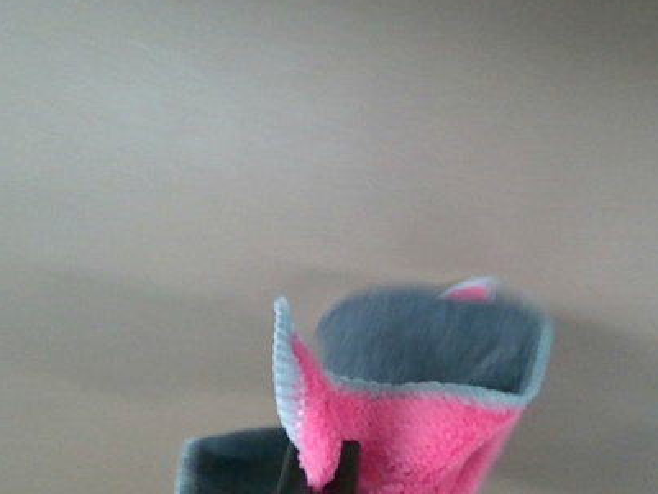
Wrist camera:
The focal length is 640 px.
The distance separating the spot at (81, 28) and the towel at (407, 417) is roughly 0.335 m.
The distance separating the spot at (17, 320) and the spot at (402, 77) is roughly 0.285 m.
The distance separating the spot at (371, 427) and the spot at (570, 22) is roughly 0.275 m.
The distance separating the spot at (637, 268) and the spot at (261, 123) is roughly 0.236 m.
The camera sees the towel at (407, 417) at a depth of 0.179 m.
